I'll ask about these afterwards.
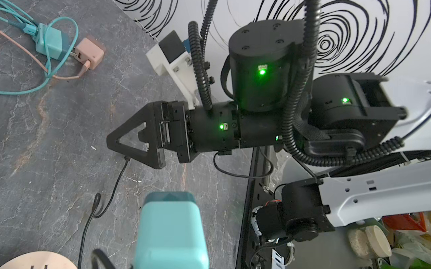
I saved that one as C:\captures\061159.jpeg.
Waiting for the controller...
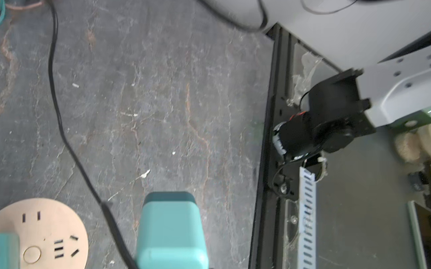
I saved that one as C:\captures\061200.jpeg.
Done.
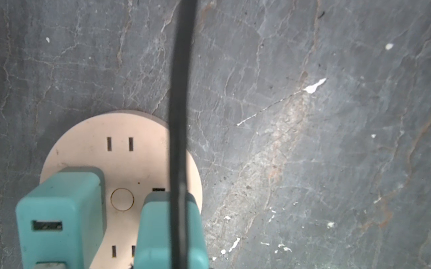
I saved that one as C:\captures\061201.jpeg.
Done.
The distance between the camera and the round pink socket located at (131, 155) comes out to 125 mm.
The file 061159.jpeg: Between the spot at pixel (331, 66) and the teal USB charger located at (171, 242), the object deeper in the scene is the spot at pixel (331, 66).
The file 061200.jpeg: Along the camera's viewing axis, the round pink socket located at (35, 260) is 175 mm out.
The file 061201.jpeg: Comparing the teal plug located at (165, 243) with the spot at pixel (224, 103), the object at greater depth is the spot at pixel (224, 103).
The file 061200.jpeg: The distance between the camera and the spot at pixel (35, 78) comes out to 256 mm.
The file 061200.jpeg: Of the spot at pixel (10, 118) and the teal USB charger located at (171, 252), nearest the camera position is the teal USB charger located at (171, 252).
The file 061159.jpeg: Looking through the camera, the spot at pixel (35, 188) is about 243 mm away.
